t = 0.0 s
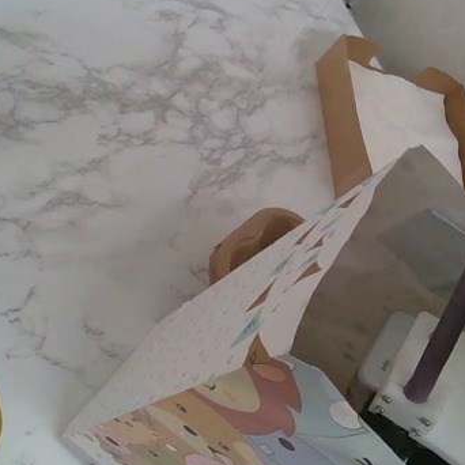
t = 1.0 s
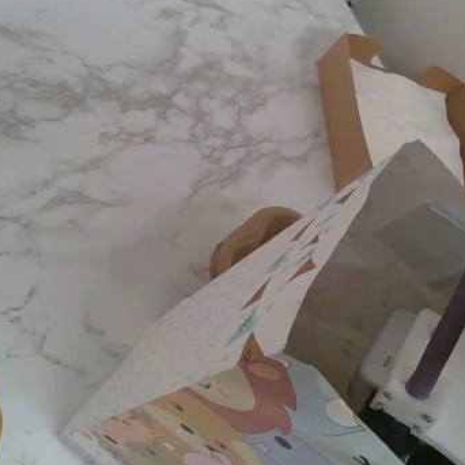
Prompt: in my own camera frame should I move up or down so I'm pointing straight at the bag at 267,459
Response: Down.

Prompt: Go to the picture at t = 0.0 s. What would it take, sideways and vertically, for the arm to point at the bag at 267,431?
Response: Right by 0.3 cm, down by 6.6 cm.

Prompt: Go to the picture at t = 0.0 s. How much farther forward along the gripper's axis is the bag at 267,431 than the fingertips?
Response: 5.1 cm.

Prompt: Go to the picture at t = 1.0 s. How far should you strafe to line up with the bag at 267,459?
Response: Right by 0.4 cm.

